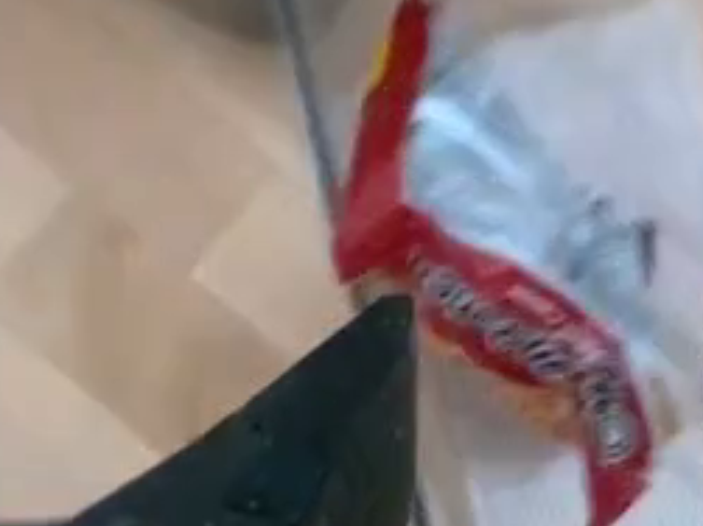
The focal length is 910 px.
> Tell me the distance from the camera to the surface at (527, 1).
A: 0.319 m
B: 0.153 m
A
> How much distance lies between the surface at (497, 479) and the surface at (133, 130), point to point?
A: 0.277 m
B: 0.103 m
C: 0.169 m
C
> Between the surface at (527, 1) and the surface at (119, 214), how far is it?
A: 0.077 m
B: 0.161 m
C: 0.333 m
B
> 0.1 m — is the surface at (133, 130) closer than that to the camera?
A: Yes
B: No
B
